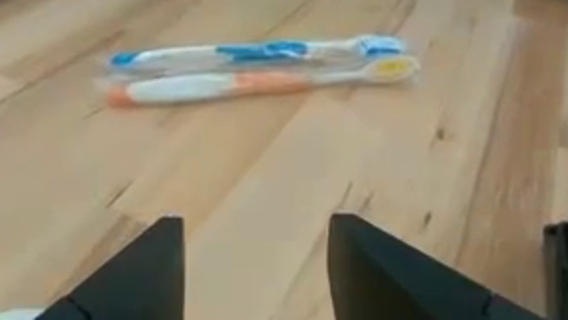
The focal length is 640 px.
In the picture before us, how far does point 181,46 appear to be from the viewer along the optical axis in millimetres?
392

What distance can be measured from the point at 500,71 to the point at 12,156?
0.310 meters

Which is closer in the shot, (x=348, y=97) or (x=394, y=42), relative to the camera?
(x=348, y=97)

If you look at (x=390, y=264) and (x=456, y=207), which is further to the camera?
(x=456, y=207)

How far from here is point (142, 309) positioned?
70 millimetres

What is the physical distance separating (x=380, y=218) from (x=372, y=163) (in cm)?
4.1

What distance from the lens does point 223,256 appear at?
0.827 feet

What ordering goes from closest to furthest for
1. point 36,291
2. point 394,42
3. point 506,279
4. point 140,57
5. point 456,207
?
point 36,291 < point 506,279 < point 456,207 < point 140,57 < point 394,42

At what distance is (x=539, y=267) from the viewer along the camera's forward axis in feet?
0.919

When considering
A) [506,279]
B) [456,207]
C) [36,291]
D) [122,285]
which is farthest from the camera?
[456,207]

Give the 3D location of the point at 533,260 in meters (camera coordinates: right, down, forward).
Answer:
(0.103, 0.042, 0.284)

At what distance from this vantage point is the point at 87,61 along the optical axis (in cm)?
35.7

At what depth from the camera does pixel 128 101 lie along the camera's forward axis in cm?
32.9

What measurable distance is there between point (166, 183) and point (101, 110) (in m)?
0.067

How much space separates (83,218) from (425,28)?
1.019 feet

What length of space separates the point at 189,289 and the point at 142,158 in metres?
0.082

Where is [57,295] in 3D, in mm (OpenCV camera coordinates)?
(-81, 48, 221)

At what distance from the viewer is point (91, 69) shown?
1.153 ft

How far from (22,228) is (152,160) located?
0.071 meters

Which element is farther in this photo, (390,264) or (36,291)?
(36,291)

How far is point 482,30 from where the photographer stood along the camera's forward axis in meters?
0.487

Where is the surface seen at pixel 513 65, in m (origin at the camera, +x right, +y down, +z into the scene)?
(0.152, -0.064, 0.445)

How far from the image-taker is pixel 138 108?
32.7 centimetres
